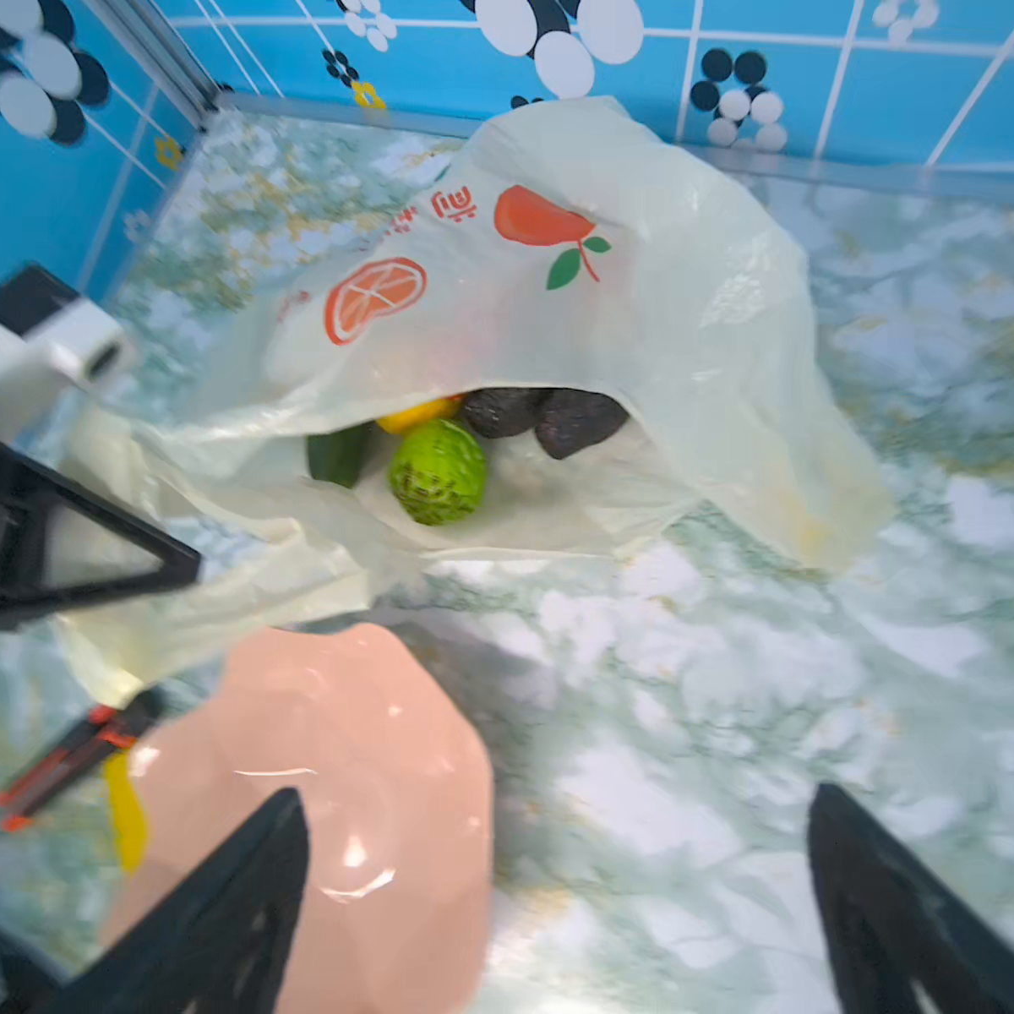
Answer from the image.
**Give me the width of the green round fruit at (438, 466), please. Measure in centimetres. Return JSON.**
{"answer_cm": 6.6}

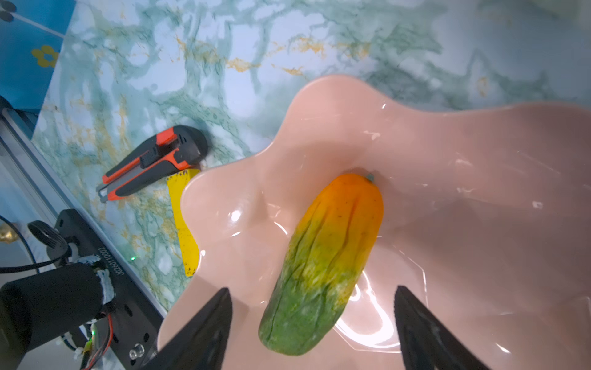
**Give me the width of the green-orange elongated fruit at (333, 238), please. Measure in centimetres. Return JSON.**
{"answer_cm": 4.3}

